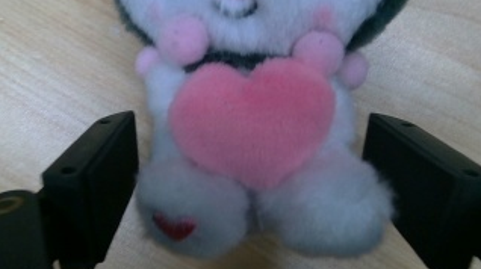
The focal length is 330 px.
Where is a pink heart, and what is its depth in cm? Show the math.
Pixel: (250, 121)
Opposite edges: (183, 87), (321, 142)
Size in pixels = √((321 - 183)² + (142 - 87)²) = 149 px
True size ≈ 2.8 cm
Distance from the camera = focal length · true size / size in pixels = 330 · 2.8 / 149 = 6.2 cm
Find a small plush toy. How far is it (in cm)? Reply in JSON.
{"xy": [254, 12], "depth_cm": 6.5}
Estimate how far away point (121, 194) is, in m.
0.08
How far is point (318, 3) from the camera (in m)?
0.07
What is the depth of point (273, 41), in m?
0.07
